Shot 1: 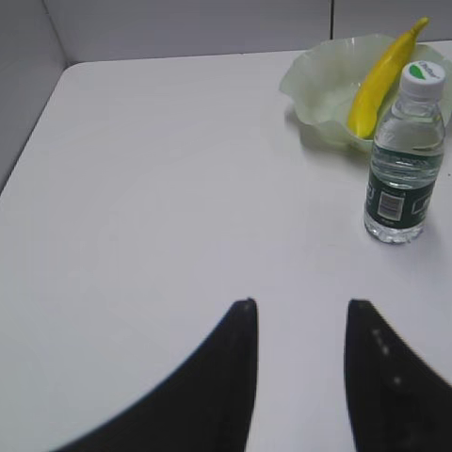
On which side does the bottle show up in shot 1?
right
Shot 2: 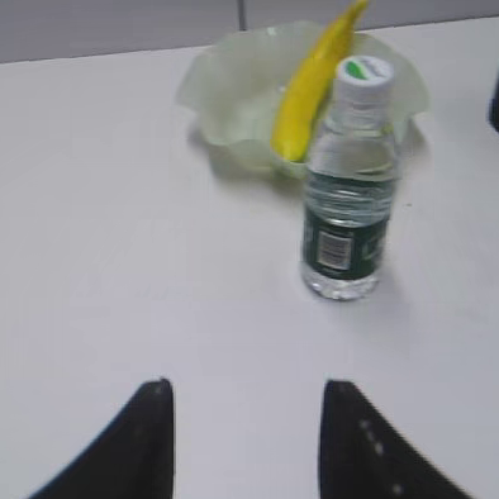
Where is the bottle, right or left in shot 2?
right
